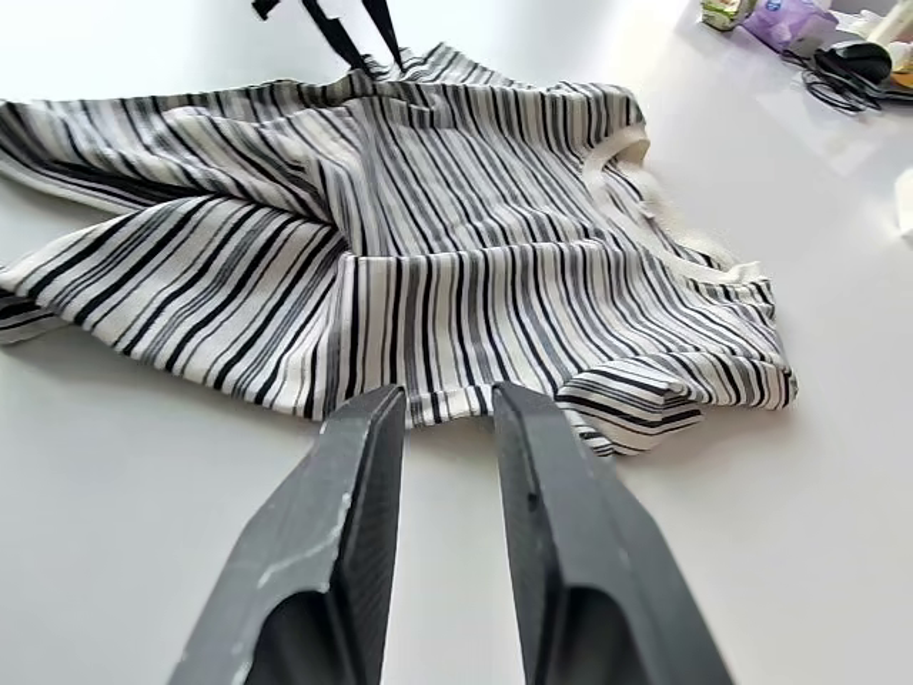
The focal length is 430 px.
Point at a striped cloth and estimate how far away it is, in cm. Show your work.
Location: (442, 227)
Endpoints: (47, 192), (766, 280)
Apparent span = sqrt((766 - 47)**2 + (280 - 192)**2) = 724 px
Actual span ~ 42.2 cm
Depth = focal length * actual span / apparent span = 430 * 42.2 / 724 = 25.1 cm
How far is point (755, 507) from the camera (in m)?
0.20
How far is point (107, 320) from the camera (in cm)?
17.9
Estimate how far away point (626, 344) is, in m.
0.23
